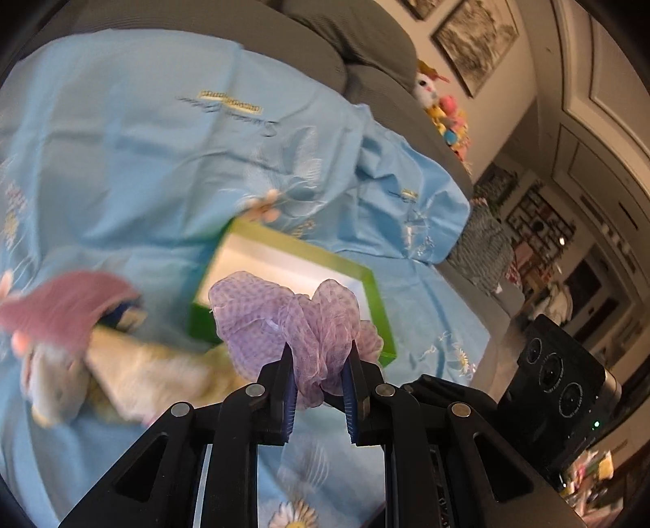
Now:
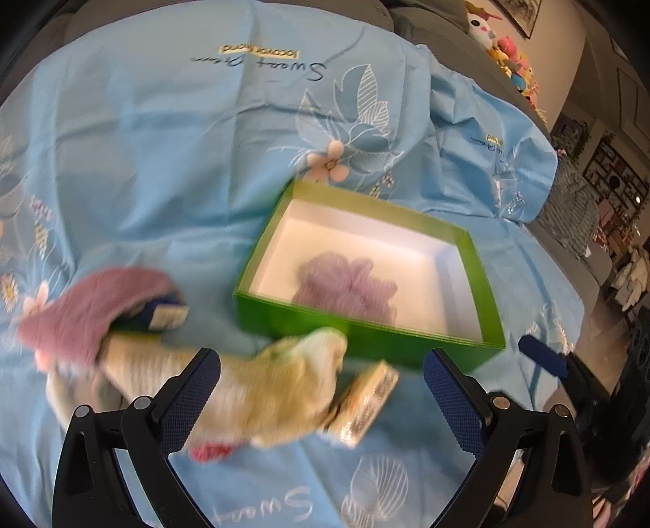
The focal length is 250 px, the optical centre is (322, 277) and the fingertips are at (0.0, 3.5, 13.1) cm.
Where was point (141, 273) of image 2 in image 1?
[110, 279]
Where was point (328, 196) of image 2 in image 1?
[259, 234]
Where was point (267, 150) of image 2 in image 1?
[219, 190]
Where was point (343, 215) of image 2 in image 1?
[270, 250]
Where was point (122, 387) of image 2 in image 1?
[100, 372]
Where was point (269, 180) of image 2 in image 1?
[215, 215]
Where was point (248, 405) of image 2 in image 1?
[200, 393]
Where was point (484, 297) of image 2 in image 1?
[380, 321]
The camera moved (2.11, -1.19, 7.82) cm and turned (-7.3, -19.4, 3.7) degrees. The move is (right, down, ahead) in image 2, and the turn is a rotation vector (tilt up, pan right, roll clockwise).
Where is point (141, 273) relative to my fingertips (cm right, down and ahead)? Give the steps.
Same point in image 1: (110, 279)
Lens distortion: too large to triangulate
Estimated depth ≈ 19.7 cm
Right of the camera ≈ -17.6 cm
Down from the camera ≈ -0.3 cm
From the fingertips = (right, down, depth) − fingertips = (-17.6, -0.3, 19.7) − (0.0, 3.5, 13.1) = (-17.6, -3.8, 6.6) cm
Would closing now pinch that exact spot? no
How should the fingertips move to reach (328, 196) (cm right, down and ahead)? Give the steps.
Same point in image 1: (259, 234)
Lens distortion: too large to triangulate
Estimated depth ≈ 32.9 cm
Right of the camera ≈ 0.8 cm
Down from the camera ≈ -11.0 cm
From the fingertips = (right, down, depth) − fingertips = (0.8, -11.0, 32.9) − (0.0, 3.5, 13.1) = (0.8, -14.5, 19.8) cm
Would closing now pinch that exact spot? no
